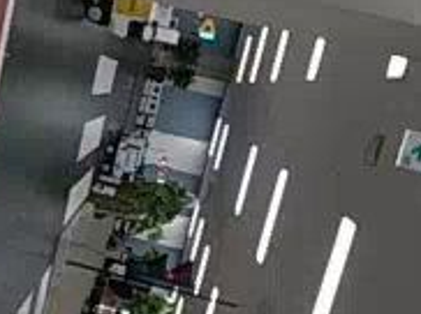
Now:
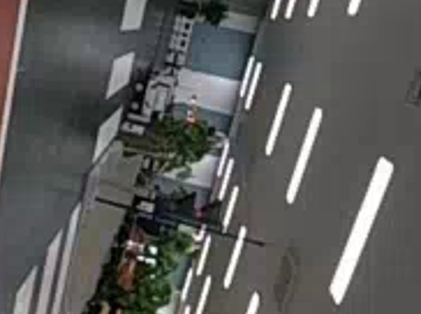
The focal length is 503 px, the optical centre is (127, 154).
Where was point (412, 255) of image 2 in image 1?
[379, 313]
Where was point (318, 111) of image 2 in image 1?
[283, 172]
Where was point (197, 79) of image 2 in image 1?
[167, 141]
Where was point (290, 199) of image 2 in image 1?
[260, 259]
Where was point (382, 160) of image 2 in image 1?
[345, 219]
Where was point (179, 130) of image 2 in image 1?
[150, 191]
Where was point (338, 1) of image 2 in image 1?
[298, 68]
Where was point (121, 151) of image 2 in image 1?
[92, 213]
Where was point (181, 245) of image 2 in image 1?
[154, 308]
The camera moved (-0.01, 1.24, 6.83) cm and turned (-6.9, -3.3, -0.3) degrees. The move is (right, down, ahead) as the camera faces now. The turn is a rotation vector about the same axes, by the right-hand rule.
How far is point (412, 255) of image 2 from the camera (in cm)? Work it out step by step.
Same point in image 1: (379, 313)
Lens distortion: small
Without the rotation = (379, 313) rotated by (6.9, 3.3, 0.3) degrees = (407, 254)
Parallax in x = 407 - 412 = -5 px, too small to triangulate
Estimated depth ~ 324.8 cm
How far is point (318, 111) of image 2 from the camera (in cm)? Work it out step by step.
Same point in image 1: (283, 172)
Lens distortion: small
Without the rotation = (283, 172) rotated by (6.9, 3.3, 0.3) degrees = (316, 112)
Parallax in x = 316 - 318 = -2 px, too small to triangulate
Estimated depth ~ 631.4 cm
